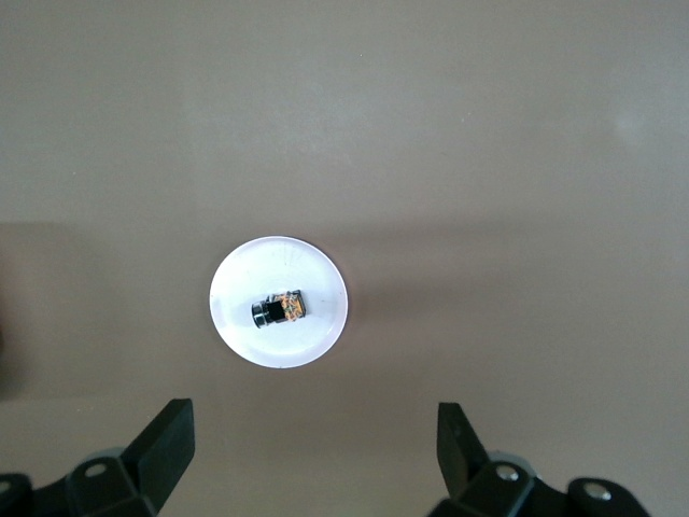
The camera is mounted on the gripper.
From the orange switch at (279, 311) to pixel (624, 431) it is 0.541 metres.
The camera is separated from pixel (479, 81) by 0.518 metres.
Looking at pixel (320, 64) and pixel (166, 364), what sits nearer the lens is pixel (320, 64).
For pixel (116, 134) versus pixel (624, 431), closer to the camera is pixel (116, 134).
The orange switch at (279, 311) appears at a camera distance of 0.543 metres.
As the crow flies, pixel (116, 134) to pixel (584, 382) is 0.727 metres.
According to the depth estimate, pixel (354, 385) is 0.601 metres from the camera.
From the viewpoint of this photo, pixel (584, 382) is 0.600 metres away.
